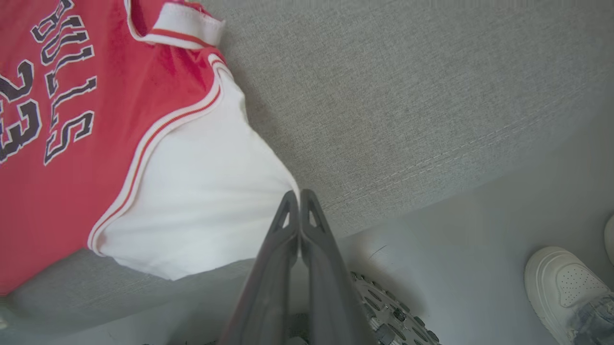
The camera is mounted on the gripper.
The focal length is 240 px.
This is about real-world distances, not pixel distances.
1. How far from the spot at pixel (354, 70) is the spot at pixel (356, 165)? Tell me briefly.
Straight line: 2.7 in.
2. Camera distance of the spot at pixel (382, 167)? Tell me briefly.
6.6 in.
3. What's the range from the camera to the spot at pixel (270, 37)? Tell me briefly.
Looks like 7.1 in.
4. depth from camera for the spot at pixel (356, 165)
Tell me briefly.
Roughly 6.7 in.
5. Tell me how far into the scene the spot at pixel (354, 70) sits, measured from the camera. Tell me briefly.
The depth is 6.7 in.
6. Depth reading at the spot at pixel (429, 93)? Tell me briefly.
Around 6.4 in.
